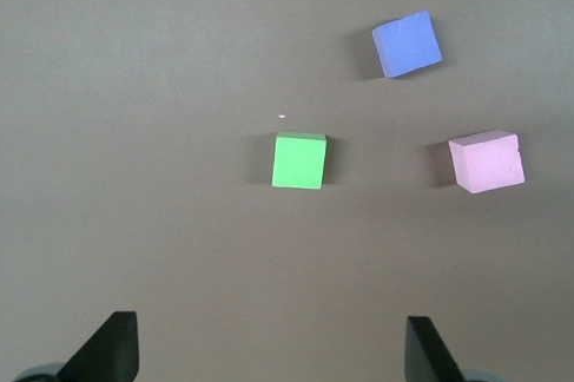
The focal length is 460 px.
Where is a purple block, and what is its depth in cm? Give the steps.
Position in the image: (406, 40)
Edges: (379, 52), (434, 36)
Apparent size = sqrt((434 - 379)**2 + (52 - 36)**2) = 57 px
True size ~ 6.4 cm
Depth = focal length * true size / apparent size = 460 * 6.4 / 57 = 51.6 cm
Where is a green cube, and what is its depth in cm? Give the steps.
Position in the image: (301, 152)
Edges: (297, 188), (301, 134)
Apparent size = sqrt((301 - 297)**2 + (188 - 134)**2) = 54 px
True size ~ 6.6 cm
Depth = focal length * true size / apparent size = 460 * 6.6 / 54 = 56.2 cm
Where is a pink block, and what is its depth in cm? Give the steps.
Position in the image: (487, 158)
Edges: (455, 167), (518, 154)
Apparent size = sqrt((518 - 455)**2 + (167 - 154)**2) = 64 px
True size ~ 7.4 cm
Depth = focal length * true size / apparent size = 460 * 7.4 / 64 = 53.2 cm
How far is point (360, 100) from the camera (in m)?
0.588
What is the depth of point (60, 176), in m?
0.615
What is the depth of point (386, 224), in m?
0.614
